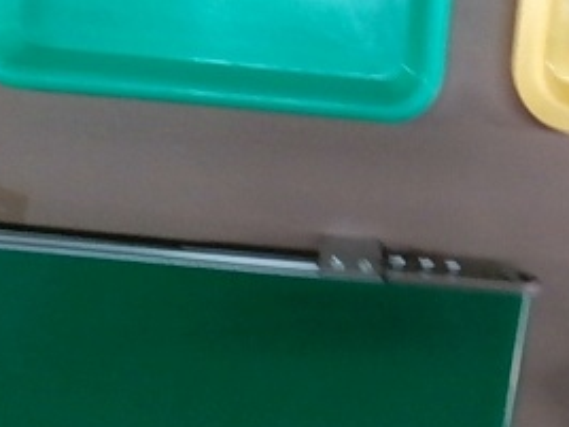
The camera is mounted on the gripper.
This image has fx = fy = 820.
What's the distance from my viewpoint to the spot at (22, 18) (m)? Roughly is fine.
0.48 m

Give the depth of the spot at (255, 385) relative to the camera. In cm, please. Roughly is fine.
44 cm

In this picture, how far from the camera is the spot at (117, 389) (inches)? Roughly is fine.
18 in

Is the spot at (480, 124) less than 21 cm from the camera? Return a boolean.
false

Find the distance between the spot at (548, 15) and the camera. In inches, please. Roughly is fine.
17 in

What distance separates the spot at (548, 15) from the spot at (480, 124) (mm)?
70 mm

